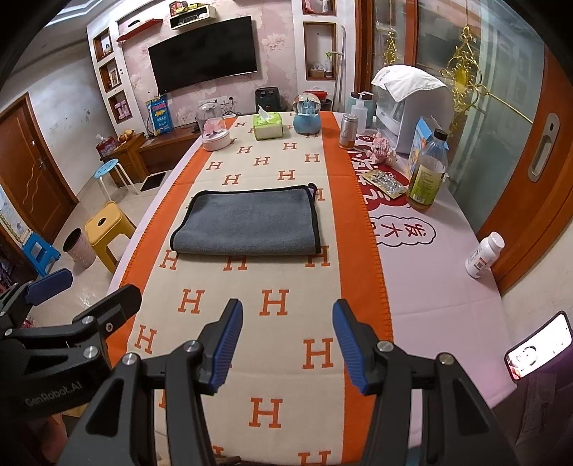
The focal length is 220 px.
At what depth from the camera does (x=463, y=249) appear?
0.383 metres

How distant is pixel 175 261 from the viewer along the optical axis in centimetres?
40.9

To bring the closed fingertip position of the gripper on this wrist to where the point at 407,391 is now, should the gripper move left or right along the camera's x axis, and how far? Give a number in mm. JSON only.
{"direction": "right", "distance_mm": 40}

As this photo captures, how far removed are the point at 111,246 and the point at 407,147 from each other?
2.141 m

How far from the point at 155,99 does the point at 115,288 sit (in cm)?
240.9

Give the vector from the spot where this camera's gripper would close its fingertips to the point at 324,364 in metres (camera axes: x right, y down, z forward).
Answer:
(0.052, 0.133, 0.152)

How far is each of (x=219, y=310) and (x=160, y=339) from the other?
0.404ft

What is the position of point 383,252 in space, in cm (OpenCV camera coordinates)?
(18.4, 1.1, 39.4)

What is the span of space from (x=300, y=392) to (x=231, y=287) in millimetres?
208

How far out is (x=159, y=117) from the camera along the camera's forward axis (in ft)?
5.995

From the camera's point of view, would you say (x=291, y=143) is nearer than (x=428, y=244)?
No

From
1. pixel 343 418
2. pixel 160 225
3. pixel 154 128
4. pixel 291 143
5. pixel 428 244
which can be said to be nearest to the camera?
pixel 343 418

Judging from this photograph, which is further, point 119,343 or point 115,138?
point 115,138

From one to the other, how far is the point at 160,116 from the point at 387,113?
7.783 feet

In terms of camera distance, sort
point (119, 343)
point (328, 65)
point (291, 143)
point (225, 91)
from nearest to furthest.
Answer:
1. point (119, 343)
2. point (291, 143)
3. point (328, 65)
4. point (225, 91)

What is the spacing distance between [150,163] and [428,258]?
8.642 feet

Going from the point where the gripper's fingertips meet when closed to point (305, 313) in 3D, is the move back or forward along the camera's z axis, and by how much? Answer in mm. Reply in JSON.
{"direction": "forward", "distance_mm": 203}

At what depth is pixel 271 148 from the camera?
2.167 feet

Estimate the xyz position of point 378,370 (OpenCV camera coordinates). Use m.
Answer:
(0.036, 0.049, 0.072)

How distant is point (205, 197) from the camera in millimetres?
497

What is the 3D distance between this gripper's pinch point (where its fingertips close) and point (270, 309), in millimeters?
222

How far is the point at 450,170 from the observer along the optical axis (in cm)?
66.6

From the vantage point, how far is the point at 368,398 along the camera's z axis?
0.242 metres

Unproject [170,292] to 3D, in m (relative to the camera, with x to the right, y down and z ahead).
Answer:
(-0.221, 0.086, 0.365)

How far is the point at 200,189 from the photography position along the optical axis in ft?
1.813

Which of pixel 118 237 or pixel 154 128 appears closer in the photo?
pixel 118 237

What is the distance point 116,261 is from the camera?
1.350 metres
